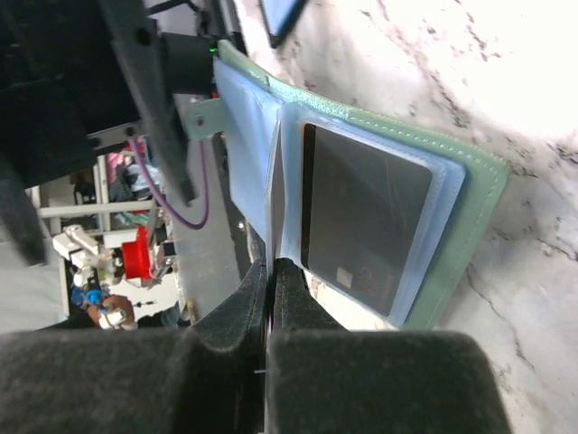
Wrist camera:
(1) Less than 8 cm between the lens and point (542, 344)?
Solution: nope
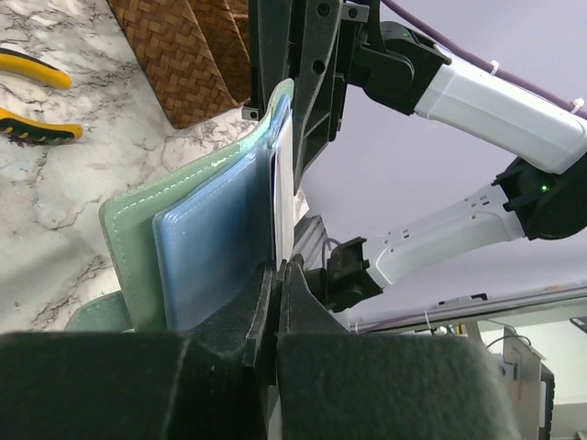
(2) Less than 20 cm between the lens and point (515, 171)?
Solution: nope
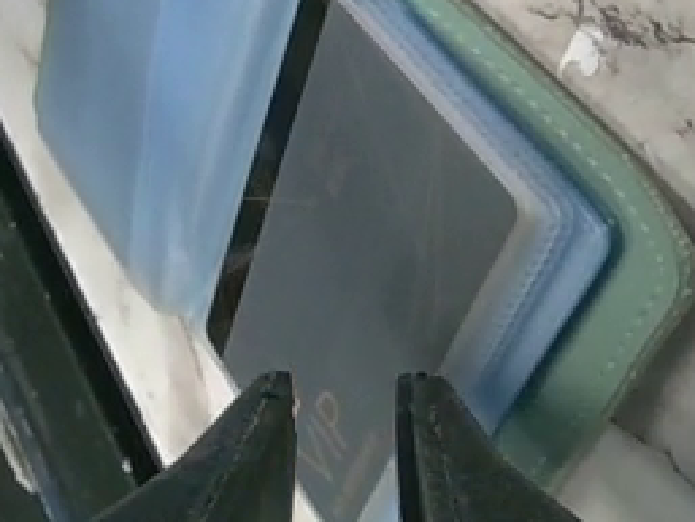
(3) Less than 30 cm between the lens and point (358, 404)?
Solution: yep
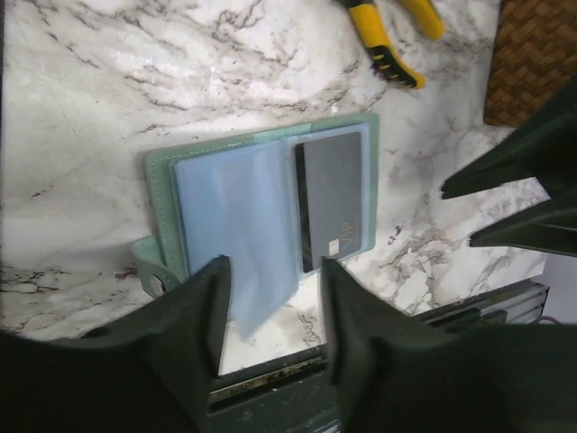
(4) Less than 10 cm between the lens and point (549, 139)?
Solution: nope
